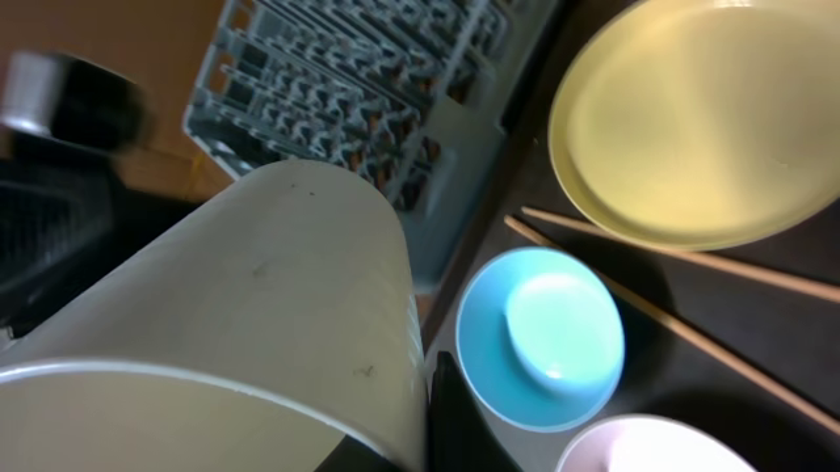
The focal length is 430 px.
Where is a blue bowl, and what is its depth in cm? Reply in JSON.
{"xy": [538, 329], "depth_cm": 32.6}
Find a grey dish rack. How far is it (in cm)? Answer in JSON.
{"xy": [362, 85], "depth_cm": 50.0}
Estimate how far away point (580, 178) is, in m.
0.327
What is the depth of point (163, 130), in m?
0.758
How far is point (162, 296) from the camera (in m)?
0.067
